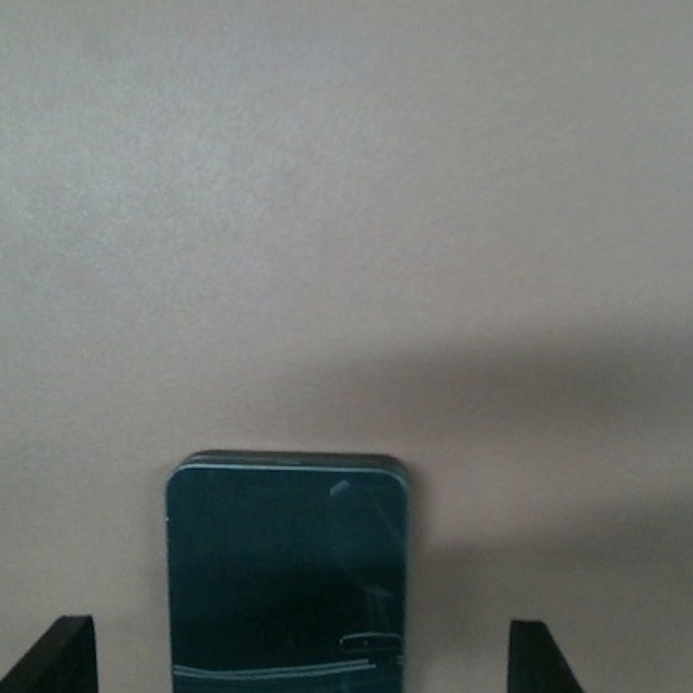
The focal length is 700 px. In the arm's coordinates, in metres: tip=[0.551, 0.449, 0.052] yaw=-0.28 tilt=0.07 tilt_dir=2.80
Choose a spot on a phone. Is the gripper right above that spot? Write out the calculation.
Phone: at (287, 543)
Going straight down, the gripper lands at: (326, 567)
Error right in the image ~ -0.012 m
Error up in the image ~ 0.008 m
Image right, in the arm's axes = (cos(yaw), sin(yaw)) = (cos(-0.28), sin(-0.28)) = (0.961, -0.276)
Image up, in the arm's axes = (-sin(yaw), cos(yaw)) = (0.276, 0.961)
Move = error right * image right + error up * image up = -0.012 * (0.961, -0.276) + 0.008 * (0.276, 0.961) = (-0.009, 0.011) m
Goal = tip + move = (0.551, 0.449) + (-0.009, 0.011) = (0.542, 0.460) m
Length of the move = sqrt((-0.009)**2 + 0.011**2) = 0.014 m
Lined up (within 0.02 m)? 0.014 < 0.02, so yes
